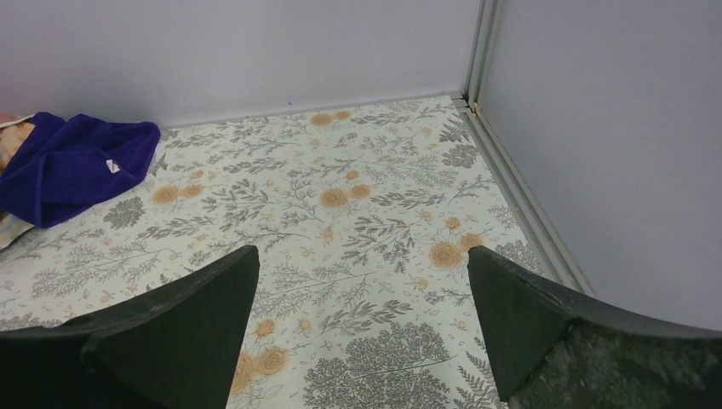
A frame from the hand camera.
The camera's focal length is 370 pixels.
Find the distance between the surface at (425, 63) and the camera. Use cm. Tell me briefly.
Looking through the camera, the surface at (425, 63) is about 69.1 cm away.

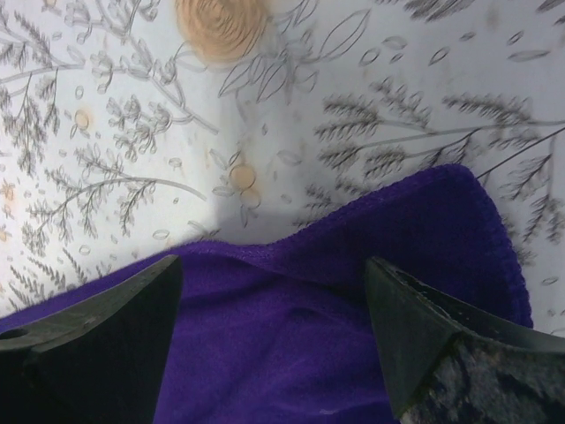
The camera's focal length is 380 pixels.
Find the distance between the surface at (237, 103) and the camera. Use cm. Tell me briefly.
Looking through the camera, the surface at (237, 103) is about 15.3 cm away.

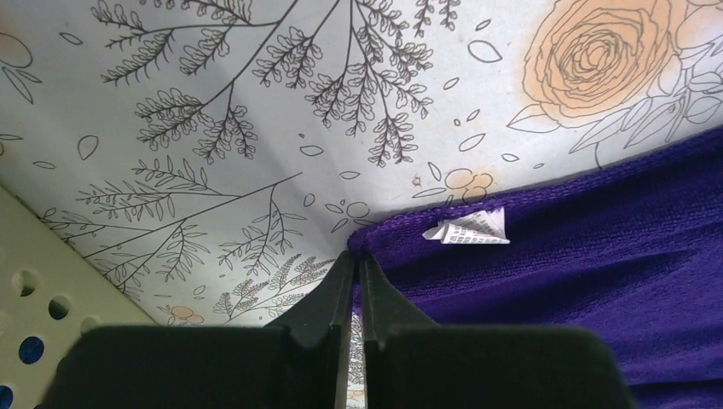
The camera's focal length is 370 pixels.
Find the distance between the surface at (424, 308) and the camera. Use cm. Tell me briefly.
Looking through the camera, the surface at (424, 308) is about 16.2 cm away.

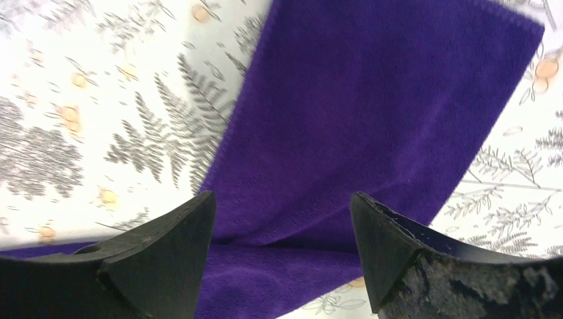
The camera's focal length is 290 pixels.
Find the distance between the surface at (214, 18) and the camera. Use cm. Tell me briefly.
Looking through the camera, the surface at (214, 18) is about 16.6 cm away.

